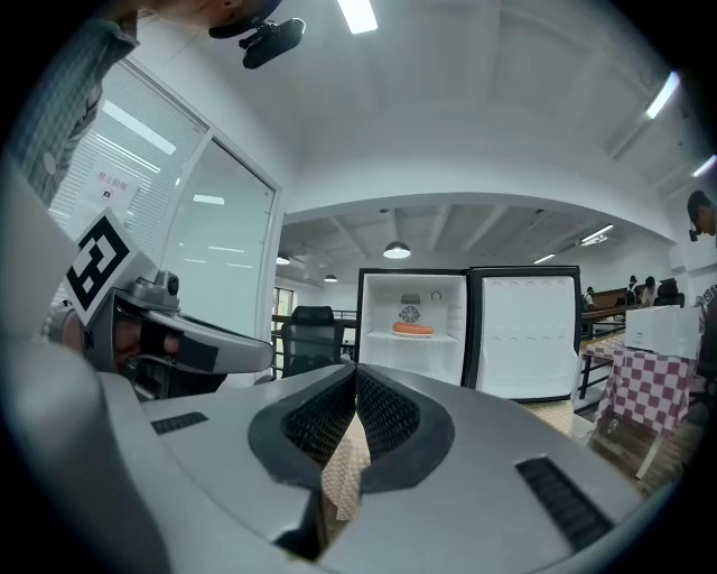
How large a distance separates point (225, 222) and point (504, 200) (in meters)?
2.684

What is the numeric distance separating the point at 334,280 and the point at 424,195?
3133mm

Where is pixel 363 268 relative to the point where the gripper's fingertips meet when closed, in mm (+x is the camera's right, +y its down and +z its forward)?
(28, -108, 551)

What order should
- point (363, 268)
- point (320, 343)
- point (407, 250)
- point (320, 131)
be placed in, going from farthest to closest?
point (407, 250)
point (320, 131)
point (320, 343)
point (363, 268)

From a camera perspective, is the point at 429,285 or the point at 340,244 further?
the point at 340,244

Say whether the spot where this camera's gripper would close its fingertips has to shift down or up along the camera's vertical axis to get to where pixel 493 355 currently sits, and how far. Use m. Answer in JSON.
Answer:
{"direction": "down", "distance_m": 0.184}

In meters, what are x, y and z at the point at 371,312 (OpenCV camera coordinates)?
(0.059, 0.133, 0.749)

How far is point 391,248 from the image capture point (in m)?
3.214

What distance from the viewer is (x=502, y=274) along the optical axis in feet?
1.504

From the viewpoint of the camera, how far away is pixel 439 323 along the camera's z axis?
73.4cm

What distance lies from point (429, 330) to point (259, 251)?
66.14 inches

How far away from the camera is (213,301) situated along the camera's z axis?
1139 millimetres

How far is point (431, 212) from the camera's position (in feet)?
9.930

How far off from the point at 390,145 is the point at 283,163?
1.296 metres

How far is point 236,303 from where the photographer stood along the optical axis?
4.378ft

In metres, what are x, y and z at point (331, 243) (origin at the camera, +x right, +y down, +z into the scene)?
(-0.651, -0.926, 3.966)

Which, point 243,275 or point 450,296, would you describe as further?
point 243,275

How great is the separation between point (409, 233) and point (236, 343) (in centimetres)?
400.6

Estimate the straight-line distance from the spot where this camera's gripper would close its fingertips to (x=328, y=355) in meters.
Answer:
1.343

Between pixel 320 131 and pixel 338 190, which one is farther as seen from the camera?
pixel 320 131

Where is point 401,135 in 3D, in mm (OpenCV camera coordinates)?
(520, -1767, 1620)

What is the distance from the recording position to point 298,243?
388.5 centimetres

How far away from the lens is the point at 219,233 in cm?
117.4

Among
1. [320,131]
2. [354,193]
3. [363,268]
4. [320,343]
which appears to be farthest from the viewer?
[320,131]

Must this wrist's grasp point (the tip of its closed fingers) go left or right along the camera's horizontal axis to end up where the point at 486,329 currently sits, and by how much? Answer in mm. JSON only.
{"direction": "right", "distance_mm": 416}

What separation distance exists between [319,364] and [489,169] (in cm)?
245.9

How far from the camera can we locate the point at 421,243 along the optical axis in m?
3.892
